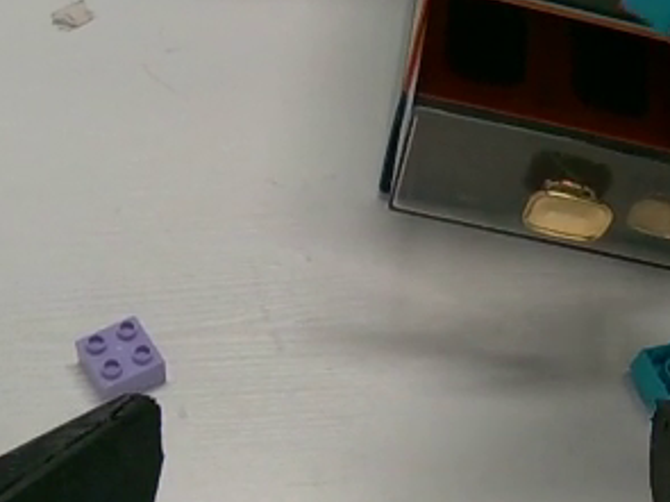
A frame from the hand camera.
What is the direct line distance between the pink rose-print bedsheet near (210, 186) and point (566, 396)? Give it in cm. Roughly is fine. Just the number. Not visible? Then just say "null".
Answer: null
